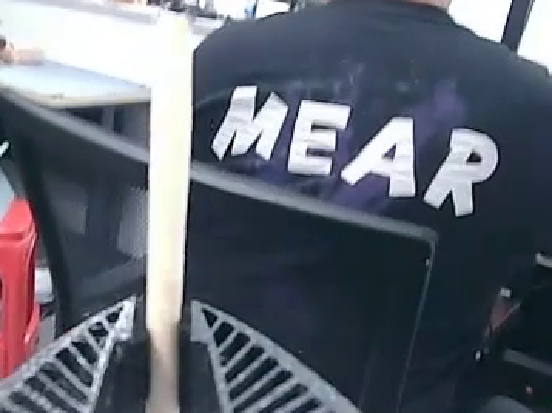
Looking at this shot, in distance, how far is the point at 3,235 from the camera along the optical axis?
1.71 metres

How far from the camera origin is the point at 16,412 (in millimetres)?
95

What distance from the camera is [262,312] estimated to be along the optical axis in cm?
57.2

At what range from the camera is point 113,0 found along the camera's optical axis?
2.45m

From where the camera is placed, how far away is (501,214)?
64.5 centimetres

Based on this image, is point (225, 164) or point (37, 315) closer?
point (225, 164)

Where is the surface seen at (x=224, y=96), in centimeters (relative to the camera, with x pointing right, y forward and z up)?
(-5.0, 67.2, 10.7)

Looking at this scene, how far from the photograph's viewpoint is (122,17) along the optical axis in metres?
2.43

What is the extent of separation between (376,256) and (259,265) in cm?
9.1

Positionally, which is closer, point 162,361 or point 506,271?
point 162,361

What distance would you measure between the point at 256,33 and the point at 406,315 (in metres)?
0.31

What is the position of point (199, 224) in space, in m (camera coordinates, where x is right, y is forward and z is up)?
(-0.061, 0.556, -0.014)

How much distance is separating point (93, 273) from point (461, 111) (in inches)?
15.32

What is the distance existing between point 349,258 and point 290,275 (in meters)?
0.05

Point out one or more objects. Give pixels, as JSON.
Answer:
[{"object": "single chopstick", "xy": [168, 190]}]

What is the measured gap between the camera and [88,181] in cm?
61.8

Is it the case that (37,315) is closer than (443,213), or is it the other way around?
(443,213)

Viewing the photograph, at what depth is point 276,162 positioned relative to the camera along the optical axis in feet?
2.13
